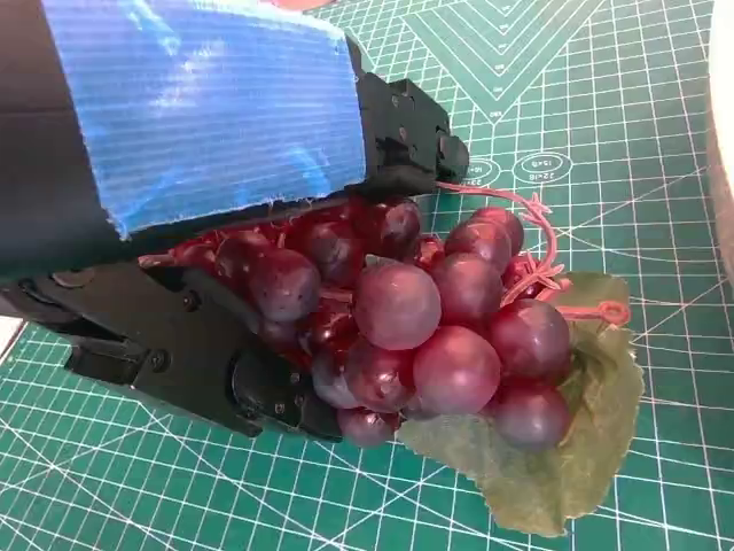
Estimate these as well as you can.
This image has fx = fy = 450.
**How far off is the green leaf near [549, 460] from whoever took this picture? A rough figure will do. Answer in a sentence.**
The estimated depth of the green leaf near [549, 460] from the camera is 0.10 m.

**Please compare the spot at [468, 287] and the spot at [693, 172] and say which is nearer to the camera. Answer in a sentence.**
From the camera's viewpoint, the closer of the spot at [468, 287] and the spot at [693, 172] is the spot at [468, 287].

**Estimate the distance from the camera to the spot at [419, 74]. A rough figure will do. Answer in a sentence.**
The depth of the spot at [419, 74] is 0.24 m.

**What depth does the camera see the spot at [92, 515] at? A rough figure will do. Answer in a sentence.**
In this image, the depth of the spot at [92, 515] is roughly 0.15 m.

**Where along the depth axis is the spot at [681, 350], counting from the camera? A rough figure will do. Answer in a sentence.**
The spot at [681, 350] appears at a camera distance of 0.12 m.

